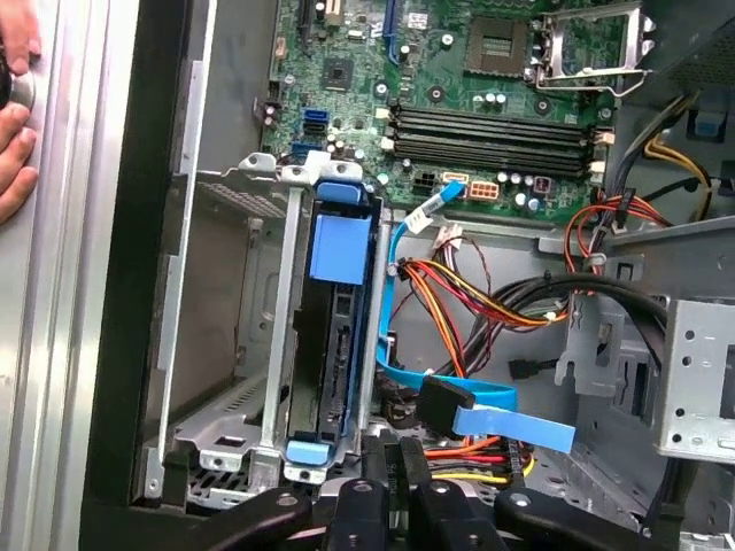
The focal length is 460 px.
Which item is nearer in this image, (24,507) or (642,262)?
(642,262)

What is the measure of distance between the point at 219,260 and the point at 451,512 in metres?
0.22

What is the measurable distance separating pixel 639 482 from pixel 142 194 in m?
0.28

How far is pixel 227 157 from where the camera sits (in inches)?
10.97

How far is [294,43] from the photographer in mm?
325

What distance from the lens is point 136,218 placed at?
171 mm

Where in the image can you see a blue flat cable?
(494, 416)

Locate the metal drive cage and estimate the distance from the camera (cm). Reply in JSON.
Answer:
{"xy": [218, 344], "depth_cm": 28.8}

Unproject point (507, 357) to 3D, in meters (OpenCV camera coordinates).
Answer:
(0.103, 0.056, 0.335)

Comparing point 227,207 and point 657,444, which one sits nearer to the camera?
point 657,444

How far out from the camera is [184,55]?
17.3cm

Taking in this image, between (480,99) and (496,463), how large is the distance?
0.824ft

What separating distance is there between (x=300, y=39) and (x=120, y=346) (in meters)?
0.26

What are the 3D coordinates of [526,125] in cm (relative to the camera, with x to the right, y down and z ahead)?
(11.0, -10.8, 31.3)

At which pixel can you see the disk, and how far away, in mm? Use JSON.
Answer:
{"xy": [335, 344], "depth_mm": 189}

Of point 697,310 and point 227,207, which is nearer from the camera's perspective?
point 697,310

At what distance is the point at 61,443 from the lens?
35.4 centimetres

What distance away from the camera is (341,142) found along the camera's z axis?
1.034 ft

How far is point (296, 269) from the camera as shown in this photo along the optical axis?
0.19 m

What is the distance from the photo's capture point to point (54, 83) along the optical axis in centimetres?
35.3
